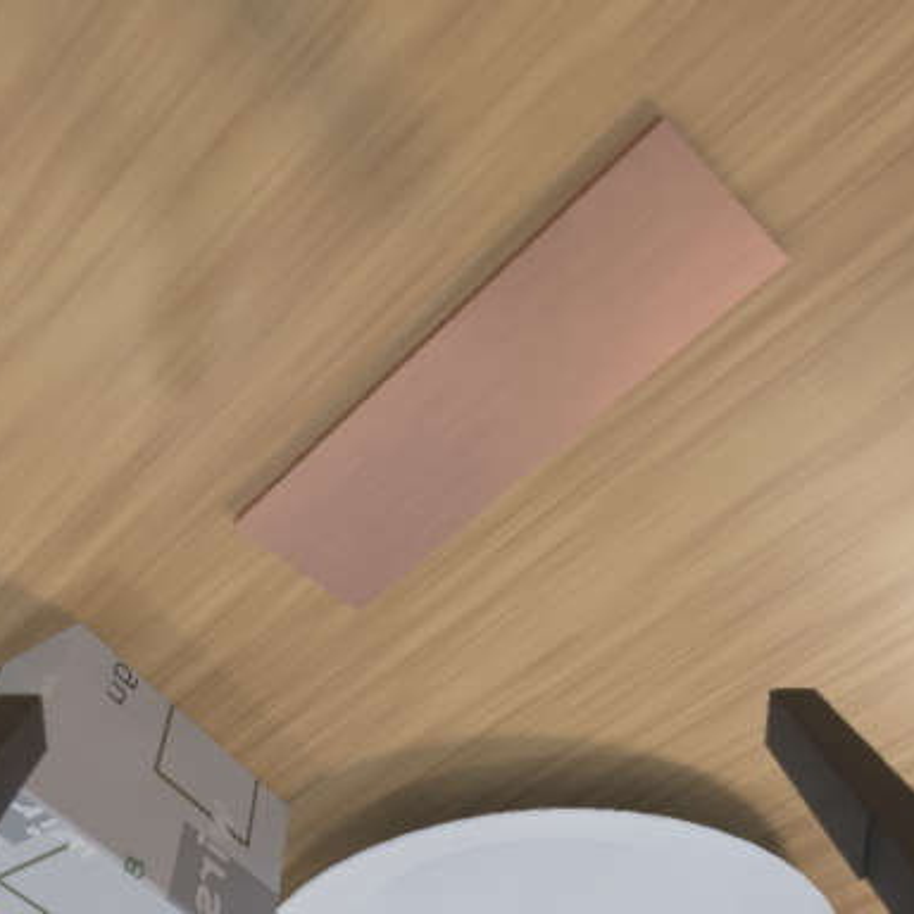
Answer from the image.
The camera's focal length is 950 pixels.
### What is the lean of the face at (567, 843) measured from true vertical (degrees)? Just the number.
84

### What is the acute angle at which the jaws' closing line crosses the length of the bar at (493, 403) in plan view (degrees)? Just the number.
46

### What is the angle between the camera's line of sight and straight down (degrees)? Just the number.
33

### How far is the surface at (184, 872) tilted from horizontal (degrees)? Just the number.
90

